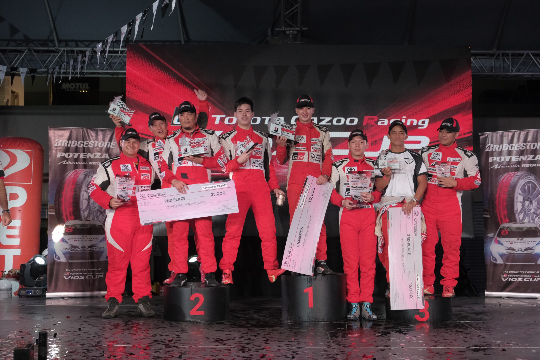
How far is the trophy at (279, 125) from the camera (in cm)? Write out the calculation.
Edge pixels: (267, 122), (295, 130)
Actual size ≈ 26.3 cm
Size in pixels = sqrt((295 - 267)^2 + (130 - 122)^2) = 29 px
Focal length ≈ 670 px
Distance from the camera = focal length * actual size / size in pixels = 670 * 26.3 / 29 = 607.6 cm
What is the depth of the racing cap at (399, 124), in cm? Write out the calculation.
Edge pixels: (388, 129), (407, 130)
Actual size ≈ 18.3 cm
Size in pixels = sqrt((407 - 388)^2 + (130 - 129)^2) = 19 px
Distance from the camera = focal length * actual size / size in pixels = 670 * 18.3 / 19 = 645.3 cm
